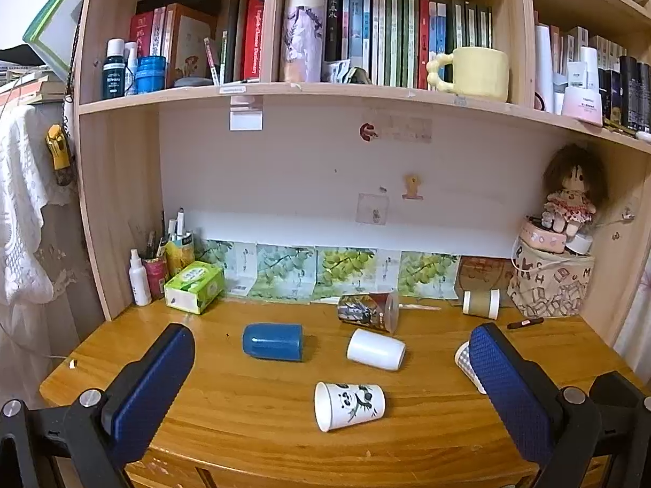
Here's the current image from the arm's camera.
Prompt: how long is the plain white cup seen at column 370, row 348 actually, not in the image
Reply in plain English.
Response: Probably 9.2 cm.

Prompt: Estimate the distance between the camera and the plain white cup seen at column 370, row 348. Reply in plain English.
Response: The plain white cup seen at column 370, row 348 sits about 51.2 cm away.

